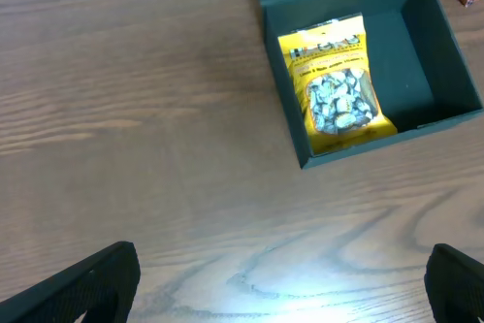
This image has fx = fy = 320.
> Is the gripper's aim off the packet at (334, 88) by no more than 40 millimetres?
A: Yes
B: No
B
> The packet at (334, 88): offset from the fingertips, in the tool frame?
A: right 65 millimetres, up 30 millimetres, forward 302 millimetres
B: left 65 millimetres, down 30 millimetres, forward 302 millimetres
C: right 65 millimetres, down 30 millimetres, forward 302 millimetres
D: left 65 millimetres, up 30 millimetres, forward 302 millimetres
C
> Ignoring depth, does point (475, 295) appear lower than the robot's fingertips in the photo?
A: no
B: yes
B
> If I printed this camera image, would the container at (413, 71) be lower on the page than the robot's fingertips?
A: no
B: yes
A
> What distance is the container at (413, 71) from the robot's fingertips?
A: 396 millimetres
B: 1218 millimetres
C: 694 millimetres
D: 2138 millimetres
A
